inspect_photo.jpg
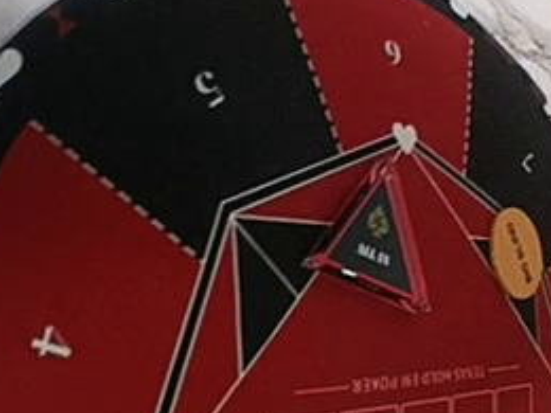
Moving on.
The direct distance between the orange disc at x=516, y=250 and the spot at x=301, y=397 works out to 6.6 inches.
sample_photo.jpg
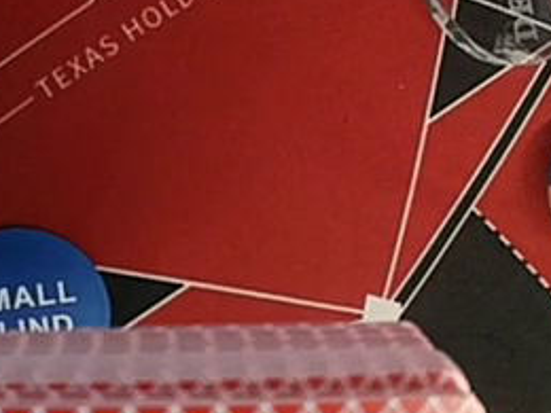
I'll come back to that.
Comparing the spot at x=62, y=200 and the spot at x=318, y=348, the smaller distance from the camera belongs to the spot at x=318, y=348.
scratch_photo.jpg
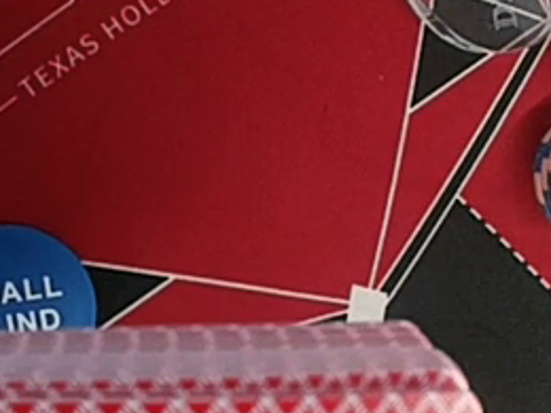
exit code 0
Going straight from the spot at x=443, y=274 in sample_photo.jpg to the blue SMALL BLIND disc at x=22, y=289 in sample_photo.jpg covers 5.0 inches.
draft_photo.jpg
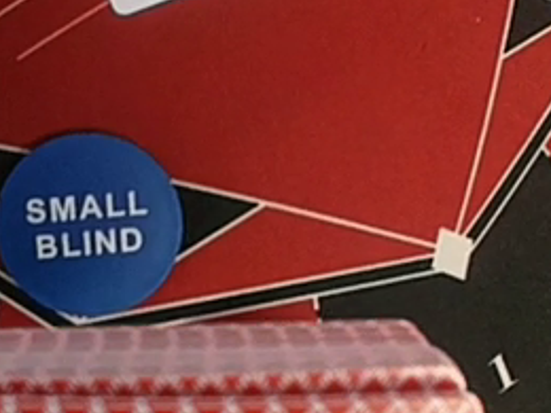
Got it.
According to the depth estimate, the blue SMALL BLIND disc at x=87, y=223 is 7.1 inches from the camera.
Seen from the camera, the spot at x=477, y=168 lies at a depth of 8.3 inches.
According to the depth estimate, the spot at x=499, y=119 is 8.3 inches from the camera.
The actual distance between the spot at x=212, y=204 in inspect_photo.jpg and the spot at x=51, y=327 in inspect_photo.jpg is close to 3.0 inches.
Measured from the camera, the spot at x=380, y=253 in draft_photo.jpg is 8.1 inches away.
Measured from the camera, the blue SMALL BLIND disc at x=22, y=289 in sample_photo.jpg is 7.3 inches away.
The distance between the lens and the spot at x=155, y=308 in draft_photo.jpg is 7.5 inches.
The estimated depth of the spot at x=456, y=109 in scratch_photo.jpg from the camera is 8.6 inches.
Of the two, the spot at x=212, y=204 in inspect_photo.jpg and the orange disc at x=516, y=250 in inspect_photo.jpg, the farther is the orange disc at x=516, y=250 in inspect_photo.jpg.
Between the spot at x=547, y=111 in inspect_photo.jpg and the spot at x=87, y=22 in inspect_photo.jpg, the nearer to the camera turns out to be the spot at x=87, y=22 in inspect_photo.jpg.
